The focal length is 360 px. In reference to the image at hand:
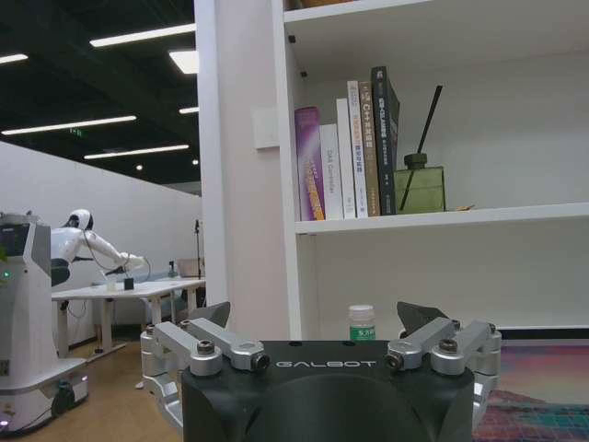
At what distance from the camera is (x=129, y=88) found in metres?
5.116

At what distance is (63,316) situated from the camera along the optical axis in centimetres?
307.5

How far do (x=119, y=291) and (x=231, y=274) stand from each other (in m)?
2.590

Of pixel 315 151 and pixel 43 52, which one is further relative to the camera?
pixel 43 52

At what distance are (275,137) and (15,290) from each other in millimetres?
2169

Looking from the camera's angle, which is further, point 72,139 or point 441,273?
point 72,139

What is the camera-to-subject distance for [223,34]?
2.826 feet

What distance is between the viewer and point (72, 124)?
20.243ft

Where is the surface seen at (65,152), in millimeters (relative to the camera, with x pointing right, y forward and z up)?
(-4103, 6468, 1316)

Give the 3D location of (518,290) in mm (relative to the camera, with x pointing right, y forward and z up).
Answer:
(452, 718, -131)

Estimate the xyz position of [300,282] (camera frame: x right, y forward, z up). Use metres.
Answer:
(0.011, 0.578, -0.091)

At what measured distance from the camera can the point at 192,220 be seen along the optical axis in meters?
6.075

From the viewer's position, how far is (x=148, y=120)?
251.36 inches

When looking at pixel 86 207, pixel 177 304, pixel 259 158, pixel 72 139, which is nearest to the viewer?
pixel 259 158

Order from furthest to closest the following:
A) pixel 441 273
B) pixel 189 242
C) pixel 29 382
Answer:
pixel 189 242 > pixel 29 382 > pixel 441 273

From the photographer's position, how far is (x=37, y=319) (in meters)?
2.194

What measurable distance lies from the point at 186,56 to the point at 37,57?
200.1cm

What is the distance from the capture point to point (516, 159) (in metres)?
0.729

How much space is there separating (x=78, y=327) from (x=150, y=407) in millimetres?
2056

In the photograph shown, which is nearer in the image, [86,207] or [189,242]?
[86,207]

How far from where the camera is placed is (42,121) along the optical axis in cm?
623.1

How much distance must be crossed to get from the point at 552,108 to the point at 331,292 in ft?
1.923

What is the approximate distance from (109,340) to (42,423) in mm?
1510
